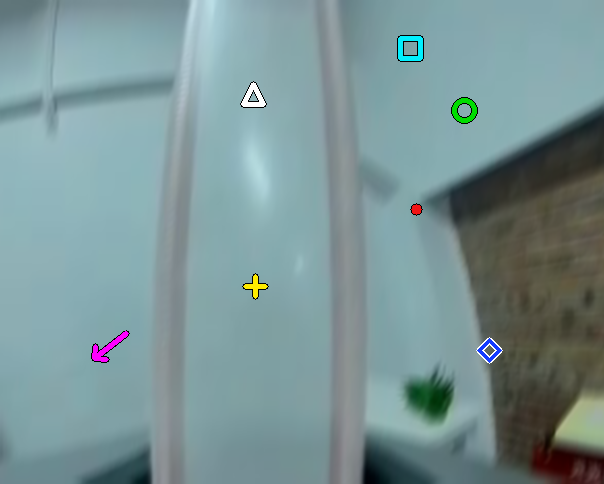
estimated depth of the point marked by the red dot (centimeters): 127.8
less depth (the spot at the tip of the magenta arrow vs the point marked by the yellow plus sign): point marked by the yellow plus sign
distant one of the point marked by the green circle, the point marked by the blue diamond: point marked by the blue diamond
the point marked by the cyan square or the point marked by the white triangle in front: point marked by the white triangle
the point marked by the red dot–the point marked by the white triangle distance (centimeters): 130.6
